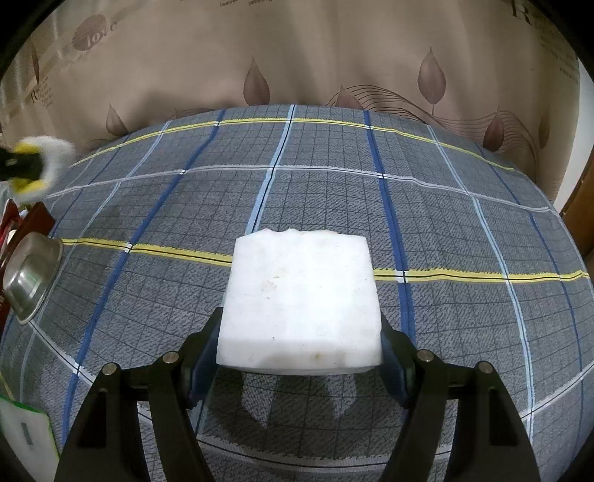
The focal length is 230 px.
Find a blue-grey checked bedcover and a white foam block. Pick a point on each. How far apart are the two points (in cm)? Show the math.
Blue-grey checked bedcover: at (463, 230), depth ≈ 15.6 cm
White foam block: at (300, 296), depth ≈ 9.8 cm
Gap in the image plane ≈ 14.6 cm
Depth gap = 15.6 − 9.8 = 5.8 cm
Distance = √(gap in the image plane² + depth gap²) = √(14.6² + 5.8²) = 15.7 cm
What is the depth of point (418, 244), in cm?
14.9
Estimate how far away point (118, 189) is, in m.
0.22
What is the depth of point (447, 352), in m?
0.10
